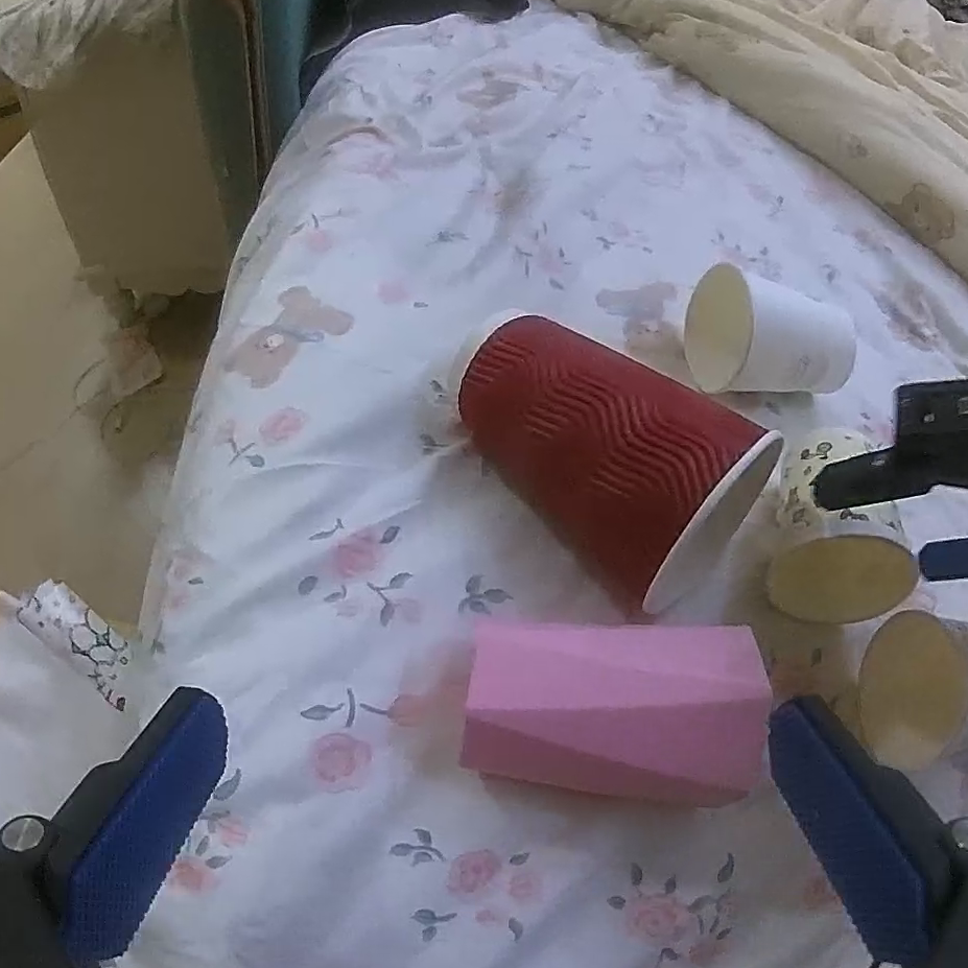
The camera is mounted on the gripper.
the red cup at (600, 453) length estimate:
14 cm.
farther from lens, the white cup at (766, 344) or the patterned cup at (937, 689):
The white cup.
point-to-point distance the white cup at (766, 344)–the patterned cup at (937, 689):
18 cm.
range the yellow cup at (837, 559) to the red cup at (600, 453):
11 cm.
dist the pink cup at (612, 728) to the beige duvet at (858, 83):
67 cm.
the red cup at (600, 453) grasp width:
8 cm.
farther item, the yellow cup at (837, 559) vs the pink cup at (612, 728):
The yellow cup.
